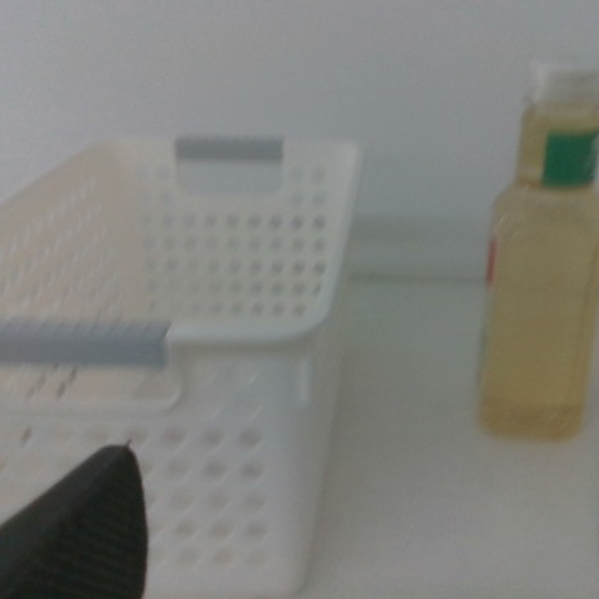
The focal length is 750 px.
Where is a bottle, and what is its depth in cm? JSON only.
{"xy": [551, 225], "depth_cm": 38.2}
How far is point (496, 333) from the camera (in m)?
0.417
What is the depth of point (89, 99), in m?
0.585
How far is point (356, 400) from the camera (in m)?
0.486
